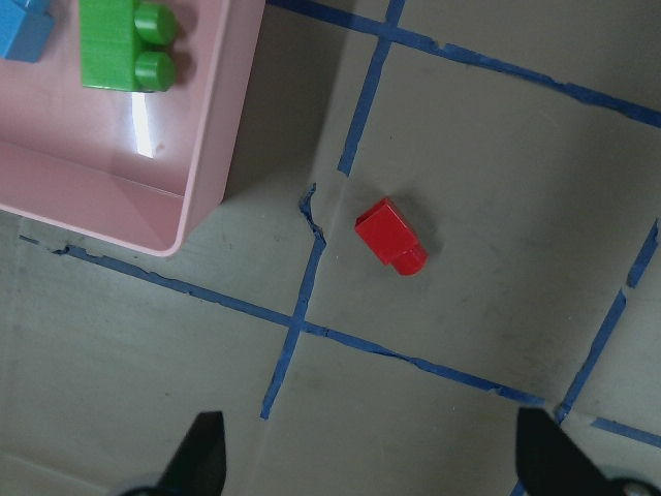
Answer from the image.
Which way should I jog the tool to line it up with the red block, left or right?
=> right
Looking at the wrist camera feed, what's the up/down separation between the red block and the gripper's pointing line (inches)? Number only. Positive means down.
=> -2.0
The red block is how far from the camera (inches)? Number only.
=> 13.7
